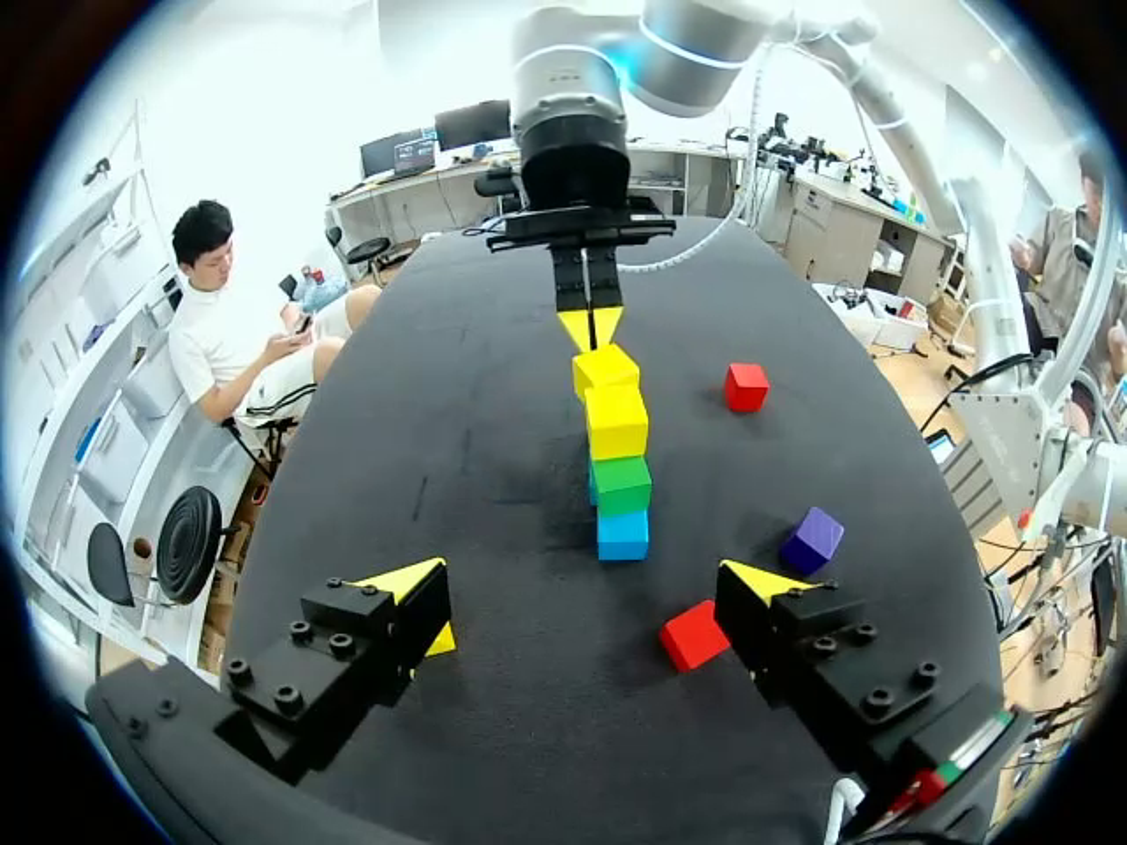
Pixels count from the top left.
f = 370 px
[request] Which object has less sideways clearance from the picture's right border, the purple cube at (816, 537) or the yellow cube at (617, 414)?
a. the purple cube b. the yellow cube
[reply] a. the purple cube
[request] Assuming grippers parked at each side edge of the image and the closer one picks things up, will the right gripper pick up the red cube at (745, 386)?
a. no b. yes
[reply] b. yes
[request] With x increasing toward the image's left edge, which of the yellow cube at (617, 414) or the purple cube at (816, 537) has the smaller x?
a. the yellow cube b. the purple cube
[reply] b. the purple cube
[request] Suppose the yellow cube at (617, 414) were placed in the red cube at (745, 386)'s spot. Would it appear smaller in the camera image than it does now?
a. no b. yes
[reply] b. yes
